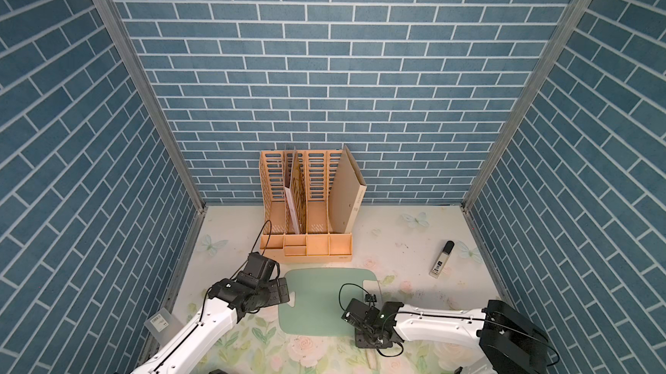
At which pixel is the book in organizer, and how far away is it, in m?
(294, 195), 0.911 m
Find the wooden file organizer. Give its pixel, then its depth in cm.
(295, 200), 92.4 cm
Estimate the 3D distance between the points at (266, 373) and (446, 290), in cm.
65.0
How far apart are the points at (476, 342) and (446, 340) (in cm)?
6.9
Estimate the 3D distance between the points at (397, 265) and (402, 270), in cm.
2.5
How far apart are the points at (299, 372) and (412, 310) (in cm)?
41.3
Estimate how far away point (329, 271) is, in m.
1.03
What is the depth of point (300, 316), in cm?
90.8
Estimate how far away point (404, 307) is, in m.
0.61
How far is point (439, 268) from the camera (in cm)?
99.4
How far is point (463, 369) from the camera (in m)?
0.67
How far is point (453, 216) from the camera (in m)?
1.21
